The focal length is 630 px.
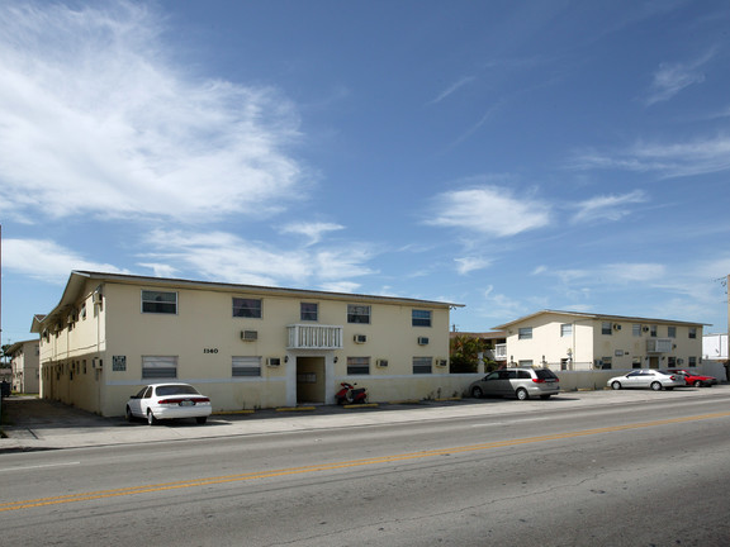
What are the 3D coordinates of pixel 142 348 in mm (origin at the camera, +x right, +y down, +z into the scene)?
(-8370, 2845, 24028)

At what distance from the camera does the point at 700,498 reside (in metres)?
8.13

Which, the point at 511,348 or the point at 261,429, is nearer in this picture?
the point at 261,429

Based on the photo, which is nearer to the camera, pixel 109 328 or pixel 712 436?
pixel 712 436

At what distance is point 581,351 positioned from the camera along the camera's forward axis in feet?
148

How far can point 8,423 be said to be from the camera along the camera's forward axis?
21121 millimetres

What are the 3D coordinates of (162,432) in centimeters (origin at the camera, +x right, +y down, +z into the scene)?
(-578, 455, 1823)

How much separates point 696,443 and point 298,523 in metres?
9.76

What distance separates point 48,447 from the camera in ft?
50.2

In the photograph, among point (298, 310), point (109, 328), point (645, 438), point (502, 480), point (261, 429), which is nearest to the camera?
point (502, 480)

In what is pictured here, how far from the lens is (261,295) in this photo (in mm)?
27282

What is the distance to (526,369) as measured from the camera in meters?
31.7

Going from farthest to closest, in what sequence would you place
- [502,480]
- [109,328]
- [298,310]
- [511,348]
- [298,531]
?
[511,348] > [298,310] > [109,328] > [502,480] > [298,531]

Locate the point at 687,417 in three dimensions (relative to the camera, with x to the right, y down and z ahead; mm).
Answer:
(9702, 4331, 18810)

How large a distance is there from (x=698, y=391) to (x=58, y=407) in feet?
115

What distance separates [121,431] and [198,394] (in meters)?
2.84

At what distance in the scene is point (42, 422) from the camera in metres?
22.0

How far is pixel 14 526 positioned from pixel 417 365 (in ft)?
86.3

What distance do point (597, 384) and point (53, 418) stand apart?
110 feet

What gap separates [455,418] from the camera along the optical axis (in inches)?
857

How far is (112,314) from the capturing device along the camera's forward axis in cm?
2341

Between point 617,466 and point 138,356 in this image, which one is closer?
point 617,466

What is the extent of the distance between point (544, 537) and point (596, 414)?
15.8 m
